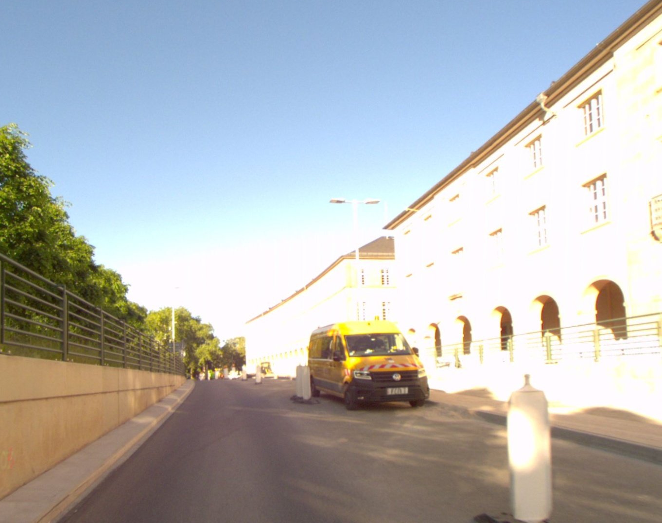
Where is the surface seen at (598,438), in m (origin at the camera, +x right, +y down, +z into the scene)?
(4.10, 2.81, 7.53)

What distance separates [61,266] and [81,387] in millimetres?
13848

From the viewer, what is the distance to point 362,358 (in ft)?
39.0

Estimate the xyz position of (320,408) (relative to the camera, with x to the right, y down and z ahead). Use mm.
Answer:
(-304, 4346, 12988)

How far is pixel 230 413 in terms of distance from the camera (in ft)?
39.6

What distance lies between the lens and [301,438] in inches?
320

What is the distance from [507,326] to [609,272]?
11765 mm

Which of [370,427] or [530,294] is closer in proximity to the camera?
[370,427]

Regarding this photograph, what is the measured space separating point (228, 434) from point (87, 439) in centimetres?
312

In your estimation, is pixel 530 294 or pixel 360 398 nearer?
pixel 360 398

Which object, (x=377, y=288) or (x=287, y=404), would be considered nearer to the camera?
(x=287, y=404)

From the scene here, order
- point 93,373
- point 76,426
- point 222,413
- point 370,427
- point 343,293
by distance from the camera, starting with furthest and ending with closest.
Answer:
point 343,293 → point 222,413 → point 370,427 → point 93,373 → point 76,426

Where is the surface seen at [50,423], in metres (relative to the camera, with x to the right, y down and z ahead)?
(-3.62, 2.01, 4.88)

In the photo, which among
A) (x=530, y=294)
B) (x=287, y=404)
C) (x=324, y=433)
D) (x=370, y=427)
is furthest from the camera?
(x=530, y=294)

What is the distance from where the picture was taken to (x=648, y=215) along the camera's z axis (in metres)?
20.2

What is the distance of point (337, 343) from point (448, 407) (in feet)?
11.2

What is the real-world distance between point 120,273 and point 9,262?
99.7ft

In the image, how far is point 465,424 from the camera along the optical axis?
384 inches

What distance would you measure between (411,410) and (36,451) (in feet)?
31.5

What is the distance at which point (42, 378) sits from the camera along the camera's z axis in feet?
15.7

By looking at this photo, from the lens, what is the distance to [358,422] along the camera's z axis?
10114 mm

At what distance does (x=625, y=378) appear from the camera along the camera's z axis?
45.9ft

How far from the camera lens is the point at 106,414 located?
7.29 metres
